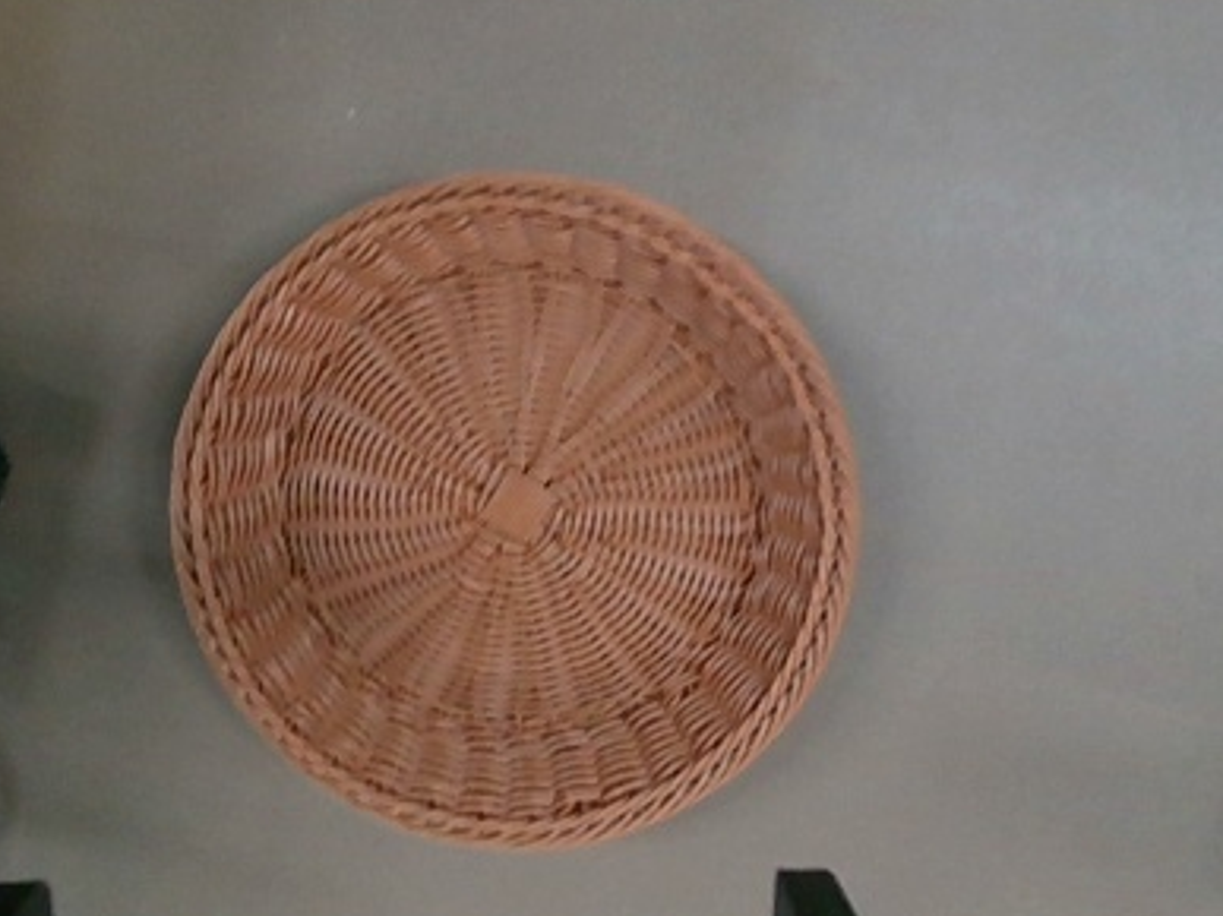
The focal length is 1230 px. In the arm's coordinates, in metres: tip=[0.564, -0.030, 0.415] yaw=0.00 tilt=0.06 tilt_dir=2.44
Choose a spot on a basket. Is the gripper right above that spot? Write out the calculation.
Basket: at (516, 497)
Spot straight below the gripper: (592, 478)
Error right in the picture ≈ -0.035 m
Error up in the picture ≈ -0.009 m
Picture right, in the arm's axes = (cos(yaw), sin(yaw)) = (cos(0.00), sin(0.00)) = (1.000, 0.000)
Picture up, in the arm's axes = (-sin(yaw), cos(yaw)) = (0.000, 1.000)
Move = error right · picture right + error up · picture up = -0.035 · (1.000, 0.000) + (-0.009) · (0.000, 1.000) = (-0.035, -0.009) m
Goal = tip + move = (0.564, -0.030) + (-0.035, -0.009) = (0.529, -0.039) m
Distance to move = √((-0.035)² + (-0.009)²) = 0.036 m
Lined up (within 0.02 m)? 0.036 ≥ 0.02, so no
